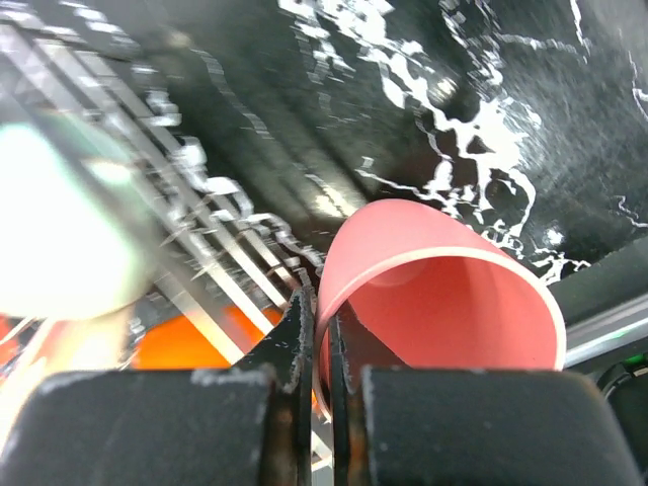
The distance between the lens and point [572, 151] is 20 cm.
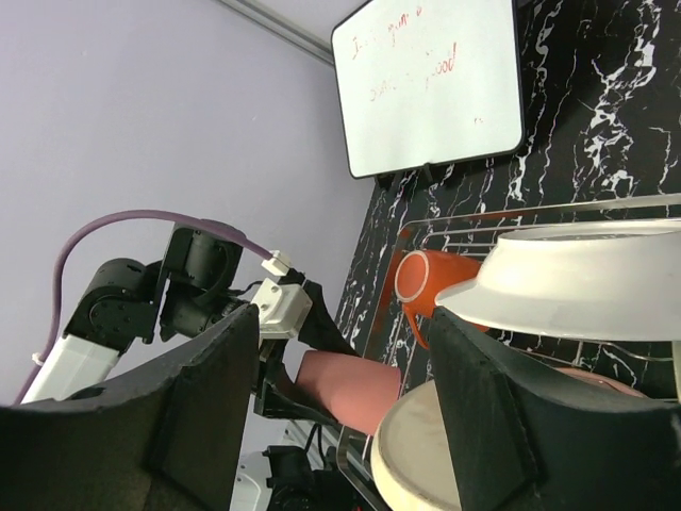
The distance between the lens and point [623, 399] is 7 cm.
